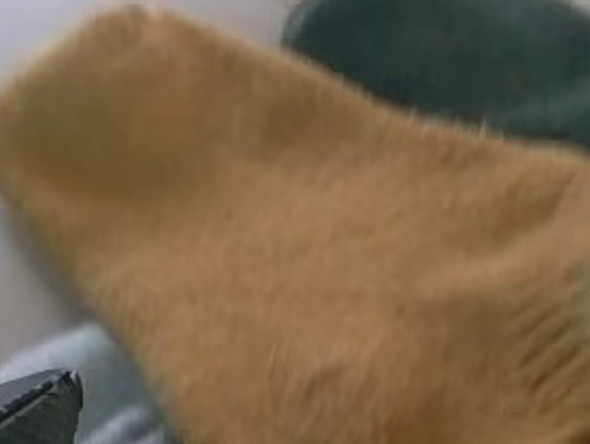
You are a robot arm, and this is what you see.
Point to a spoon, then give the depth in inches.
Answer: I'd need a view that shows the spoon, and this one doesn't.
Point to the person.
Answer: The camera can't see the person from here.
The spot at 54,398: less than 3 in from camera? Answer yes or no.
Answer: No
